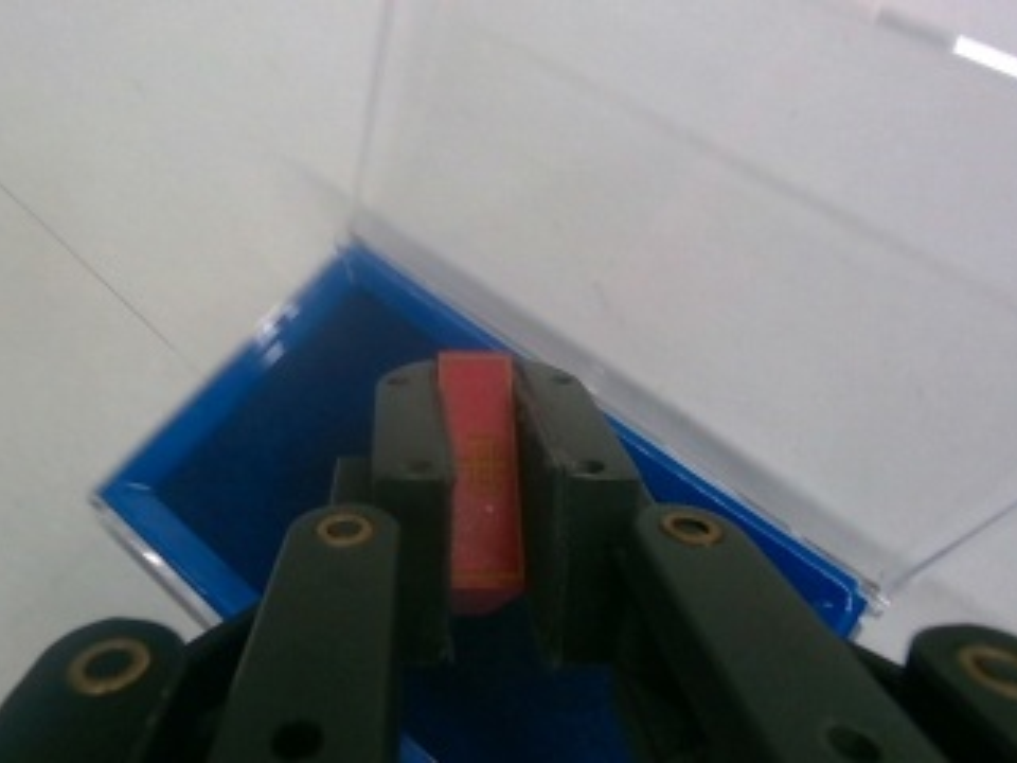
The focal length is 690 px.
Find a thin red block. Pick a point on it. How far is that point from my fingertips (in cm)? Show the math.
Where the fingertips would meet: at (466, 421), depth ≈ 11.2 cm
Thin red block: at (481, 478), depth ≈ 9.4 cm
Ahead = object depth − fingertip depth = 9.4 − 11.2 = -1.8 cm
Right of the fingertips ≈ 0.1 cm
Down from the fingertips ≈ 0.7 cm
Straight-line distance = √(ahead² + right² + down²) = √((-1.8)² + 0.1² + 0.7²) = 1.9 cm
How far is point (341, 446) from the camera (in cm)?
14.9
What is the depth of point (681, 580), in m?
0.06
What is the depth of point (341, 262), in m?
0.17
